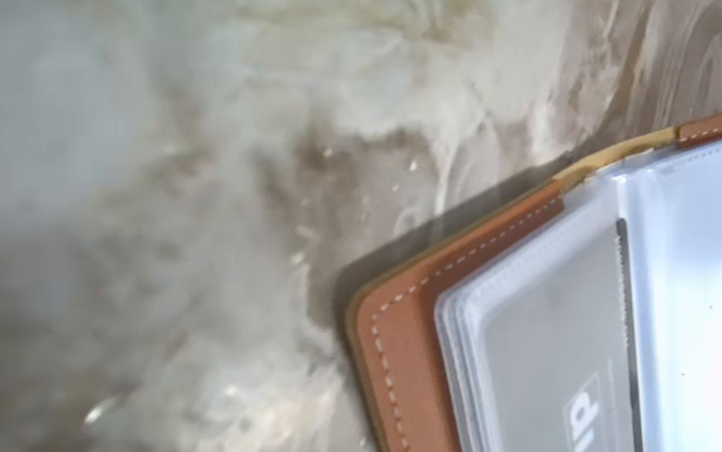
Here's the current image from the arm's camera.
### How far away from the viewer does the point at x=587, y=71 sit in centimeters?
Approximately 12.3 cm

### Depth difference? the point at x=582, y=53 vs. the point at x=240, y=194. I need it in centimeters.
Approximately 4.9 cm

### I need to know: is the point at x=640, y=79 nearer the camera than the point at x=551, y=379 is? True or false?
False

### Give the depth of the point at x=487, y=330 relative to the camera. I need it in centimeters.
Approximately 8.5 cm

